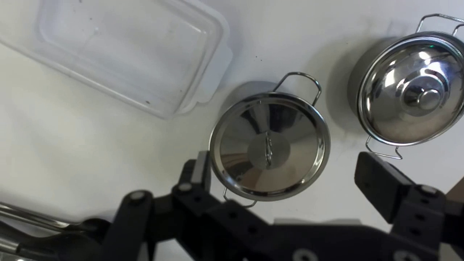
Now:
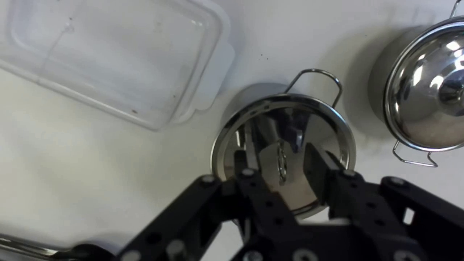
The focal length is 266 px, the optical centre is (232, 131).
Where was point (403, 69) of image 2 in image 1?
[375, 73]
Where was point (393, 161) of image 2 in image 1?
hidden
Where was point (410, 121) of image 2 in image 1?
[379, 119]
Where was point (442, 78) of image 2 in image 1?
[406, 83]
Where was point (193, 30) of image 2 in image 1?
[198, 33]
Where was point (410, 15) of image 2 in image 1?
[385, 27]
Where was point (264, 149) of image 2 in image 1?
[254, 138]
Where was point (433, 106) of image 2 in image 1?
[398, 107]
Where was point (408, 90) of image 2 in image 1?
[378, 92]
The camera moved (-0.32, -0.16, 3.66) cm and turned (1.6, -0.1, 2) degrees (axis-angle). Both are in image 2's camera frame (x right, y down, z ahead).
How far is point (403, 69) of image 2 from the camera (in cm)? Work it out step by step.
Match in image 1: (375, 73)
Lens distortion: small
Without the rotation = (375, 73) rotated by (-1.6, 0.1, -2) degrees = (373, 76)
Disparity in x = 373 - 403 = -30 px
Pixels from centre = 373 - 232 = 141 px
Depth = (focal length * move right - pixels from centre * move ahead) / disparity = (266 * (-0.32) - 141 * 3.66) / (-30) = (-85.12 - 516.06) / (-30) = -601.18 / (-30) = 20.0 cm
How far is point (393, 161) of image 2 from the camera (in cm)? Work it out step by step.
Match in image 1: hidden, so can't triangulate
Estimated depth: about 26.0 cm
